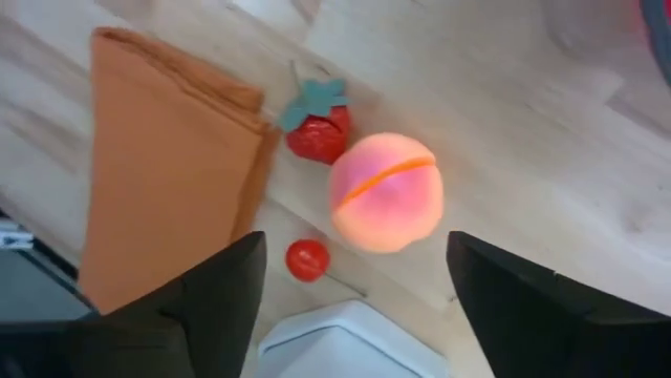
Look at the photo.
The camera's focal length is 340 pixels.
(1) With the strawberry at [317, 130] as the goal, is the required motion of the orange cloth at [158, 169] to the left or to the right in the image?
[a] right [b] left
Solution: a
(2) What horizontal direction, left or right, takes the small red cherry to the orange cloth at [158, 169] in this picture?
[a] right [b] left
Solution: b
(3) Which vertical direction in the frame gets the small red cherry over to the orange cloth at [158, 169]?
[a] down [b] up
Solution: b
